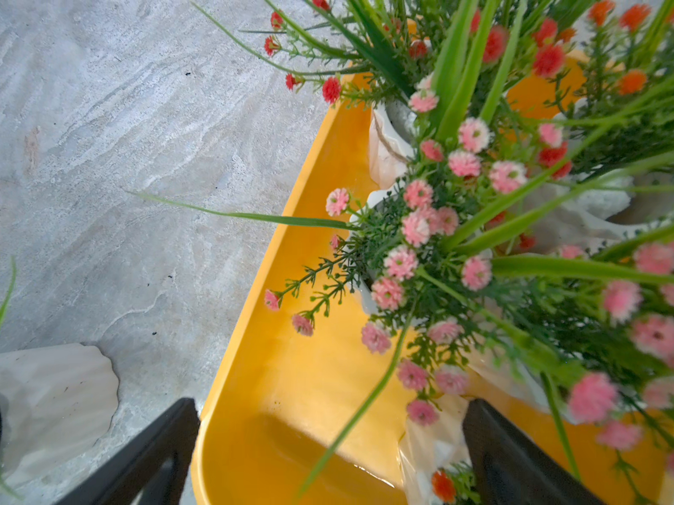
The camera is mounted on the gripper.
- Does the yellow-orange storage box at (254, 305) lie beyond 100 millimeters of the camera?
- Yep
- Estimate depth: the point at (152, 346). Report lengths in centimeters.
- About 26.2 centimeters
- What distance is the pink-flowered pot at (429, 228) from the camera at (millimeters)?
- About 100 millimeters
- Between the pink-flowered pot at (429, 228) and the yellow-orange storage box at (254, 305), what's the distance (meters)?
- About 0.137 meters
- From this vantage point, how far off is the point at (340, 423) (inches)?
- About 9.3 inches
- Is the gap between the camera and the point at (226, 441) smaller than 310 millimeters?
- Yep
